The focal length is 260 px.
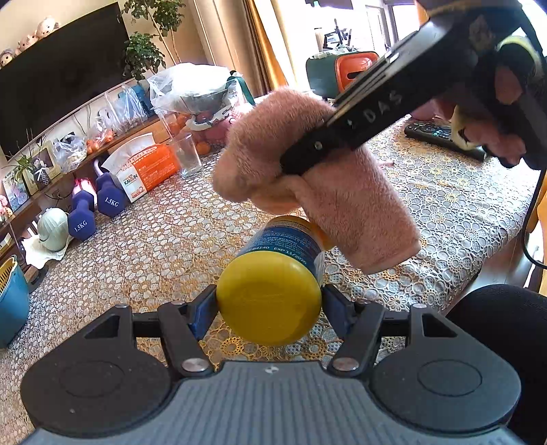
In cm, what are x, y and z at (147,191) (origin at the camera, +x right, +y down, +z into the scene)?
(-25.9, -7.9, 49.2)

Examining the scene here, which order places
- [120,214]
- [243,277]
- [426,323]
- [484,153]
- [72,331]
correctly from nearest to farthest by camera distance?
[426,323]
[243,277]
[72,331]
[484,153]
[120,214]

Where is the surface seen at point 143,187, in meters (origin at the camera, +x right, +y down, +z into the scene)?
(-0.263, -0.086, 0.481)

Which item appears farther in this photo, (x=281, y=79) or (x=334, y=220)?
(x=281, y=79)

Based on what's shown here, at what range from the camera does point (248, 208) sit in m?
0.350

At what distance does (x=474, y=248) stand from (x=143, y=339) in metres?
0.350

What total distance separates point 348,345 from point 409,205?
256 millimetres

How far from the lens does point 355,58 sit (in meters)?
0.558

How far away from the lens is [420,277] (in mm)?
199

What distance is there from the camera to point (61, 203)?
1.448 m

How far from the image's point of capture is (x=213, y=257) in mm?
290

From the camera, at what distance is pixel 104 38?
3.645ft

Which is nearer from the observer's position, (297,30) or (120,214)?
(120,214)

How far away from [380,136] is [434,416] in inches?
19.00

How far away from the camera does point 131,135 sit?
1392mm

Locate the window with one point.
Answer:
[376, 28]

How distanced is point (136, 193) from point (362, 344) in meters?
0.517

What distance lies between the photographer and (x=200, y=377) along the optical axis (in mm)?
56
